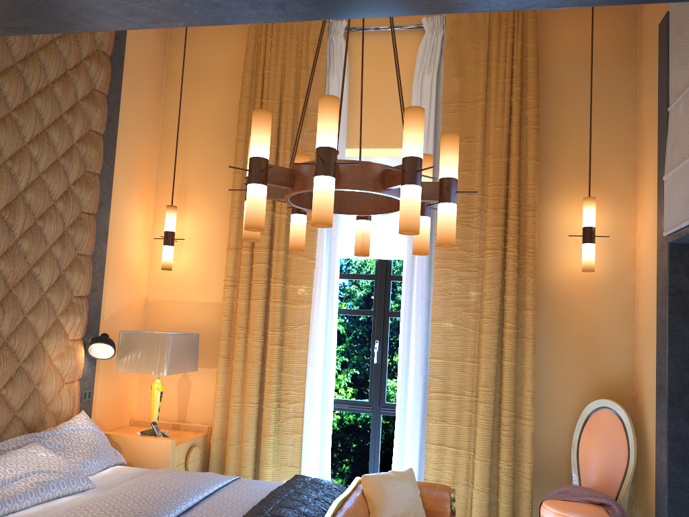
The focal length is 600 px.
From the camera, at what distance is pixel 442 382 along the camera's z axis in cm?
442

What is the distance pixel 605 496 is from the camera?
382 cm

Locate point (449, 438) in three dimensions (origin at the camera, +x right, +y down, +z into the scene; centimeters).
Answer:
(77, 123, 438)

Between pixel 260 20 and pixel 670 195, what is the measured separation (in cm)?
321

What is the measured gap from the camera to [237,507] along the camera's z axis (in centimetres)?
316

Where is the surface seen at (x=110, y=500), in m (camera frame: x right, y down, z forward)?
(-1.19, 1.16, 3.02)

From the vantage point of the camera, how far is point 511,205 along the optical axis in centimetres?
439

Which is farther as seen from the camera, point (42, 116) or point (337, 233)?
point (337, 233)

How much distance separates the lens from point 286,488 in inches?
136

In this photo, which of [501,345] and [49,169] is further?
[501,345]

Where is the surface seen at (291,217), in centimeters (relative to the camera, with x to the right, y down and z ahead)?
(-29, -29, 327)

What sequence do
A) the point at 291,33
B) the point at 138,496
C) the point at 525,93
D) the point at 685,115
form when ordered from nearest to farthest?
1. the point at 138,496
2. the point at 685,115
3. the point at 525,93
4. the point at 291,33

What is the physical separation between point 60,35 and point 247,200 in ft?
7.35

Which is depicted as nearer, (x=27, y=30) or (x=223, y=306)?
(x=27, y=30)

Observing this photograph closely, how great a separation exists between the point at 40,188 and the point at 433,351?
288 cm

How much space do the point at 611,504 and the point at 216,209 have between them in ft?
12.0

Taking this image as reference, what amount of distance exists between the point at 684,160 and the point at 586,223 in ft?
3.27

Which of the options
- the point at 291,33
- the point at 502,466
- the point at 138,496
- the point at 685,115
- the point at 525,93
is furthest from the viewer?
the point at 291,33

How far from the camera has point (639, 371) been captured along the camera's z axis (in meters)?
4.21

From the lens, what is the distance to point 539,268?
14.8ft

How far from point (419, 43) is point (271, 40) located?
4.00 feet

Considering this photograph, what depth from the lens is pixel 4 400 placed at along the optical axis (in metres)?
3.47

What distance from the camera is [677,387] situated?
3.51 m
